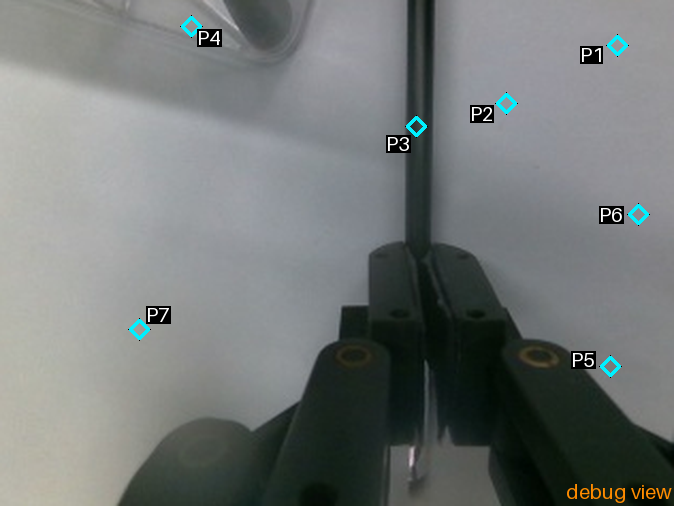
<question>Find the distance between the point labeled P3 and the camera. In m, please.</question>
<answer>0.103 m.</answer>
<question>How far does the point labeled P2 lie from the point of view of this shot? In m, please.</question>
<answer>0.100 m.</answer>
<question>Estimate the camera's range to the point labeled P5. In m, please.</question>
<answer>0.102 m.</answer>
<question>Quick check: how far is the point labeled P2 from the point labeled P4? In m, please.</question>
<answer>0.074 m.</answer>
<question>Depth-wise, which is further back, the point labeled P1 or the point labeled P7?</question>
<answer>The point labeled P7.</answer>
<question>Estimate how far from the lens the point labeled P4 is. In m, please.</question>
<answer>0.110 m.</answer>
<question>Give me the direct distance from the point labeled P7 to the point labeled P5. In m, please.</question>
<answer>0.116 m.</answer>
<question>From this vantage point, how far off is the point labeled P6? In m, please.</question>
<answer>0.097 m.</answer>
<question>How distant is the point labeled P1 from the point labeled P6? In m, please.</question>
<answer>0.037 m.</answer>
